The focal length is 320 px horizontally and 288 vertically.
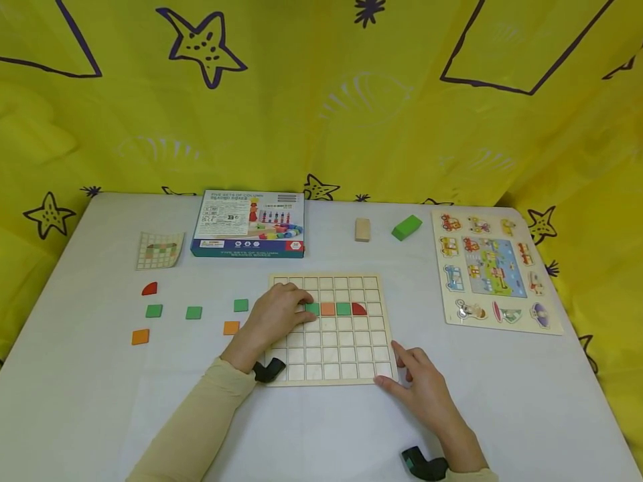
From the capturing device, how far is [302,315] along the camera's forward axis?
55.3 centimetres

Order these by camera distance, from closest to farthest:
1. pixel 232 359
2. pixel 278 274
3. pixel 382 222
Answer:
pixel 232 359 < pixel 278 274 < pixel 382 222

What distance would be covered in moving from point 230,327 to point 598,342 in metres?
0.643

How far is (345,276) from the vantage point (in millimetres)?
630

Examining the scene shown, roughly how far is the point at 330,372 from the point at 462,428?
0.671 ft

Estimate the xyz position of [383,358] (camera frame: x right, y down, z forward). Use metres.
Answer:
(0.108, 0.225, 0.547)

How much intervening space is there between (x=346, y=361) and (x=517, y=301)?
0.362 meters

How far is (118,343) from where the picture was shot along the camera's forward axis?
0.527m

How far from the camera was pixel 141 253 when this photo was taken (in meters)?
0.623

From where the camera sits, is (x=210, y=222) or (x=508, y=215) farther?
(x=508, y=215)

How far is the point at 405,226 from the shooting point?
68.6cm

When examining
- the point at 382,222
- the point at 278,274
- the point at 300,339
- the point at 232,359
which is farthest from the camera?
the point at 382,222

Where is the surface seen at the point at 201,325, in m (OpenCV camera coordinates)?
(-0.213, 0.166, 0.558)

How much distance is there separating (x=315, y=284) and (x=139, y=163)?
431mm

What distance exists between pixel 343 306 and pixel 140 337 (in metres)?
0.359

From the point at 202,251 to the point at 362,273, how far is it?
322mm

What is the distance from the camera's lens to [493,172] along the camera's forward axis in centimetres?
63.8

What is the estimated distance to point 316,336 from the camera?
0.561 m

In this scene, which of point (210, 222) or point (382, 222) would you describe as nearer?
point (210, 222)

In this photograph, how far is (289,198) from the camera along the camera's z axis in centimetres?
69.8

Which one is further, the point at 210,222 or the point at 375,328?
the point at 210,222

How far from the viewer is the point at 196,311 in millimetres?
570

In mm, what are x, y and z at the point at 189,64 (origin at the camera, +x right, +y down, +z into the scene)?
(-174, -259, 415)
